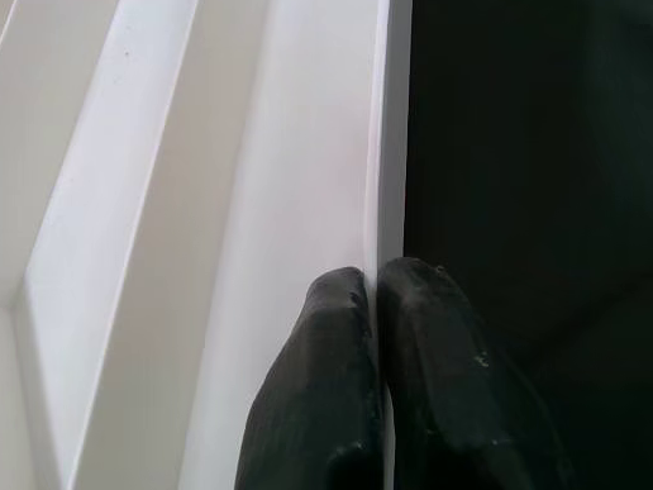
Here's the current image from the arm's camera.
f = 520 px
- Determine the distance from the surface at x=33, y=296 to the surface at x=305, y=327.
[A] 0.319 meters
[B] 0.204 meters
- B
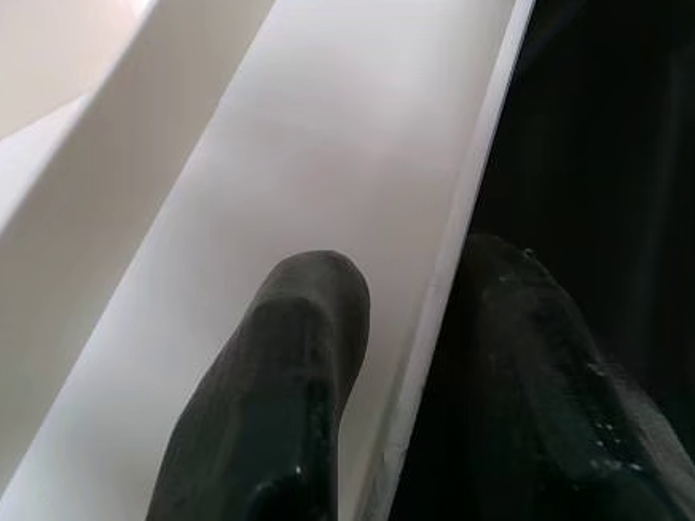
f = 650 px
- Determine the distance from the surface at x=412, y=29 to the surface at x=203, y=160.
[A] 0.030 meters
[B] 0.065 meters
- B
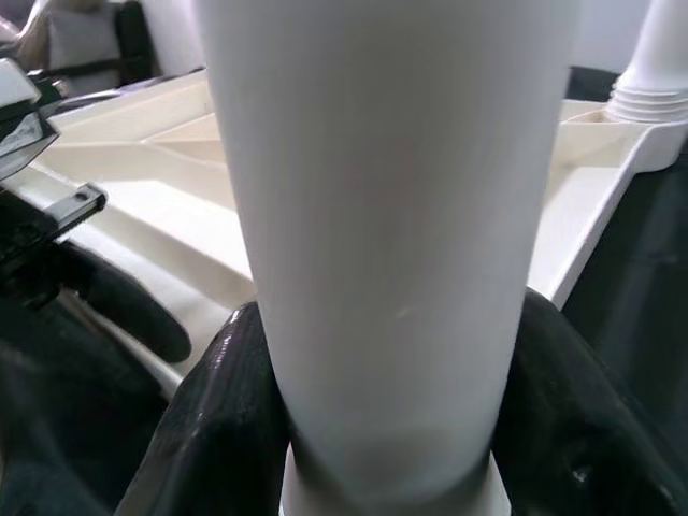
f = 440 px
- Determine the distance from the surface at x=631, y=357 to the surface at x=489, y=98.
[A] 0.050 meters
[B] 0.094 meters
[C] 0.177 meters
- C
